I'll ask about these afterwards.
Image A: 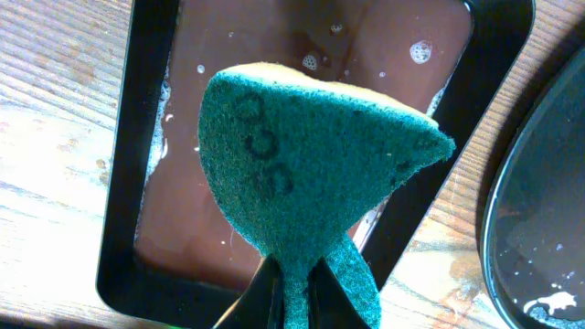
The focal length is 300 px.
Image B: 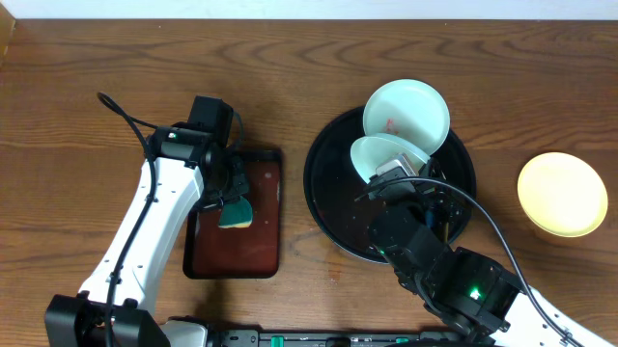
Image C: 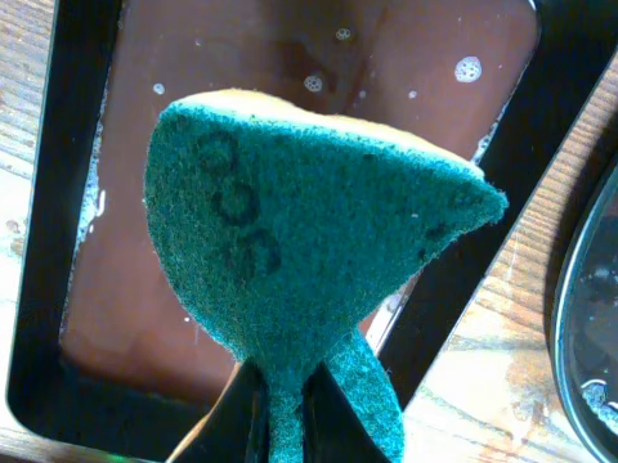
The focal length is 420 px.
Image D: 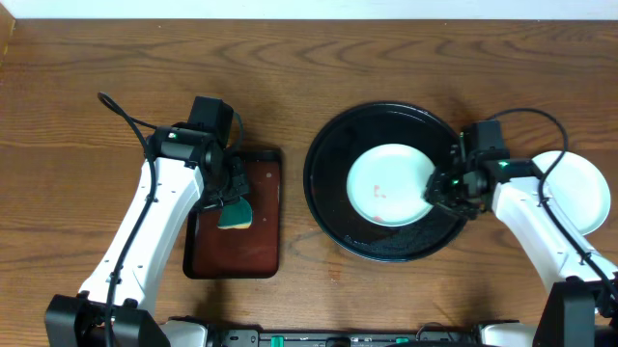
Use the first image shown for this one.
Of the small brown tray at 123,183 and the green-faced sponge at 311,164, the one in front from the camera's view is the green-faced sponge.
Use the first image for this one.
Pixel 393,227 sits 8 inches from the camera.
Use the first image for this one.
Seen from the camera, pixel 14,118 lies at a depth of 8 inches.
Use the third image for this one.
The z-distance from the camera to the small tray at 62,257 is 8 inches.
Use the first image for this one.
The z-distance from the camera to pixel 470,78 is 7 inches.
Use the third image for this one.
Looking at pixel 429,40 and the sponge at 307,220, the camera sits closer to the sponge at 307,220.
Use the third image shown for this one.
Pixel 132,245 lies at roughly 8 inches from the camera.
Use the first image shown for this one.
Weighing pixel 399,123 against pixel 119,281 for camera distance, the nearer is pixel 399,123.
